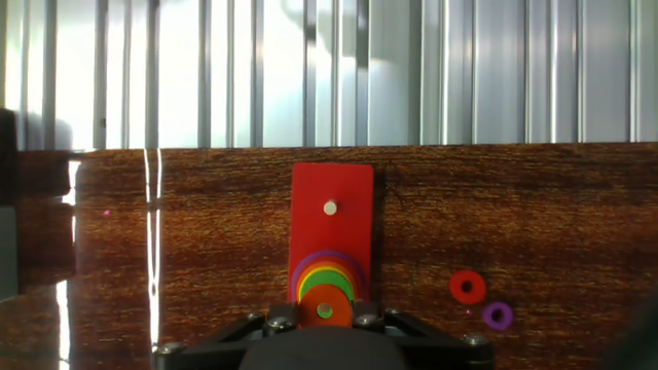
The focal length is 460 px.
For this image, determine the depth of the spot at pixel (302,80).
(A) 24.9 centimeters
(B) 35.5 centimeters
Answer:
(B) 35.5 centimeters
What's the 3D distance the spot at pixel (176,40) to the spot at pixel (253,292)?
(A) 20.1 centimeters
(B) 39.9 centimeters
Answer:
(A) 20.1 centimeters
Length of the straight line joining the spot at pixel (400,43) and the spot at pixel (302,80)?
(A) 7.9 centimeters
(B) 11.9 centimeters
(C) 3.5 centimeters
(D) 5.3 centimeters
Answer:
(A) 7.9 centimeters
What depth would a depth sensor at the camera report for the spot at pixel (226,19)?
(A) 35.7 centimeters
(B) 52.6 centimeters
Answer:
(A) 35.7 centimeters
